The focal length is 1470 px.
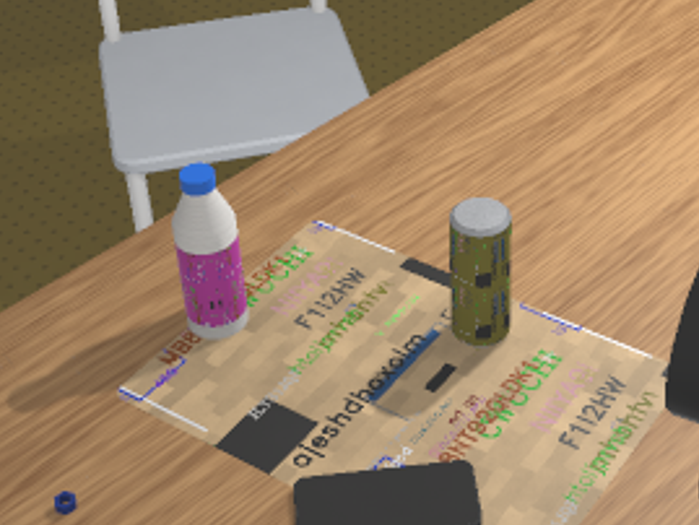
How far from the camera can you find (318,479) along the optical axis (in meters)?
1.192

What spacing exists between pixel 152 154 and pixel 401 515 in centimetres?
135.1

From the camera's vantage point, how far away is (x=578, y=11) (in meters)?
1.751

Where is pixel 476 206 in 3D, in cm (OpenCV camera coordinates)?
(10.9, -4.8, 124.8)

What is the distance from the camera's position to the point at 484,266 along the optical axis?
4.082 feet

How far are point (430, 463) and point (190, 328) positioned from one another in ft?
0.912

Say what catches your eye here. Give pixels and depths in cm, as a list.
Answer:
- phone (385,505): 116.6 cm
- can (479,271): 124.8 cm
- bottle (209,256): 127.8 cm

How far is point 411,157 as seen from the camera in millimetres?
1538

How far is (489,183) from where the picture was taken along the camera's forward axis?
4.907 ft

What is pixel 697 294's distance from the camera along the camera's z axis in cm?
75.1

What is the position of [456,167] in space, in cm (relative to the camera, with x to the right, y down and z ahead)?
(11.1, -9.9, 152.0)

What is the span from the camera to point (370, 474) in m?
1.192

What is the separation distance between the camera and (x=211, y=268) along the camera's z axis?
1288mm
